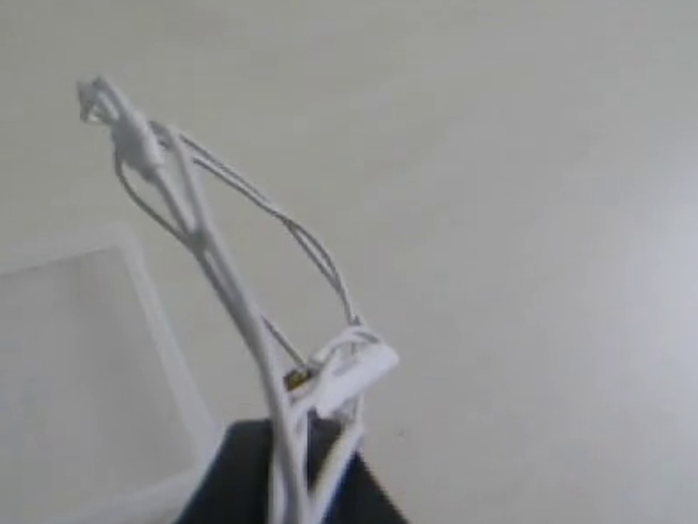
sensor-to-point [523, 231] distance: 372 mm.
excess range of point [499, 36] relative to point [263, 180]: 95 mm.
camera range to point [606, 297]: 367 mm.
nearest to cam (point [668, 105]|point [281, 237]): Point [281, 237].
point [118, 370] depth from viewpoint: 280 mm.
